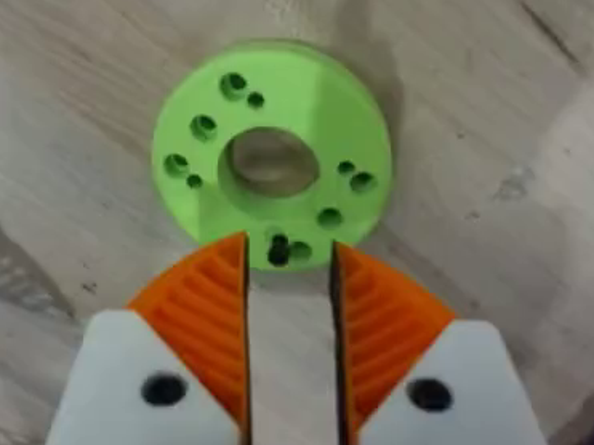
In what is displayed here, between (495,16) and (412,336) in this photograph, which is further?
(495,16)

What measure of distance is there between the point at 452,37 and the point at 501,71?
21 mm

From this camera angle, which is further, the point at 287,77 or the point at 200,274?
the point at 287,77

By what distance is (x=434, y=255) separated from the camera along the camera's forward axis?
9.64 inches

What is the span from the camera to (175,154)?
0.702 feet

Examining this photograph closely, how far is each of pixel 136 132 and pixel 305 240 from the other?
0.259ft

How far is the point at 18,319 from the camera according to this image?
0.284 meters

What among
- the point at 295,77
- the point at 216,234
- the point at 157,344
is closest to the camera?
the point at 157,344

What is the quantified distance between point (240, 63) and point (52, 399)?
22.1cm

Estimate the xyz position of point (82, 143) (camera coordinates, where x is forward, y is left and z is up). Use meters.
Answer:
(0.235, 0.086, 0.032)

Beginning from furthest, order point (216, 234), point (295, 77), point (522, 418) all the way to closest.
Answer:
point (216, 234)
point (295, 77)
point (522, 418)

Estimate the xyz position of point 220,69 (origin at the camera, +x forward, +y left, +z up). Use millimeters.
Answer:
(196, 26, 51)

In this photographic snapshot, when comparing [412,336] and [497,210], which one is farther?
[497,210]

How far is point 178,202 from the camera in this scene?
0.222 meters

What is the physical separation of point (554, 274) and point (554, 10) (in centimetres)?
10.5

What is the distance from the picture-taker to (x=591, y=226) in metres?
0.232

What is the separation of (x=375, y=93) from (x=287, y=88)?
0.119 ft

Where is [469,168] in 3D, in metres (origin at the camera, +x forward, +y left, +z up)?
(0.225, -0.065, 0.020)

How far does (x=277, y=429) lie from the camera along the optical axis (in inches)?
12.06

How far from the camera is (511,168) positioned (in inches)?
8.80

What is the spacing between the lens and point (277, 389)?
0.291 meters

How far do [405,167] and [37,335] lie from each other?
0.198 meters

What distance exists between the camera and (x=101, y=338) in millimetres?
152
